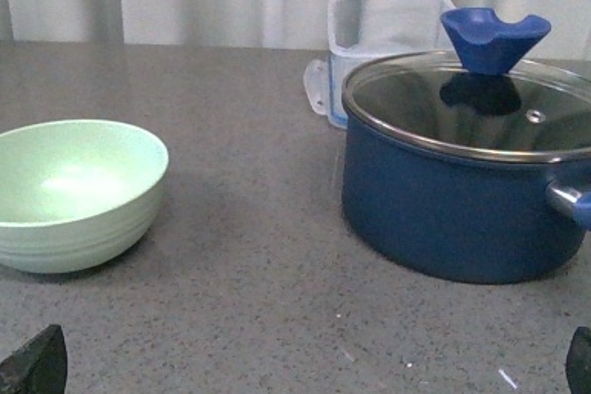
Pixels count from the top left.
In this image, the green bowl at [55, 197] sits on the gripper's left.
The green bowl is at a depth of 42.9 cm.
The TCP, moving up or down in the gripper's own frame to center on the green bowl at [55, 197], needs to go 14.0 cm down.
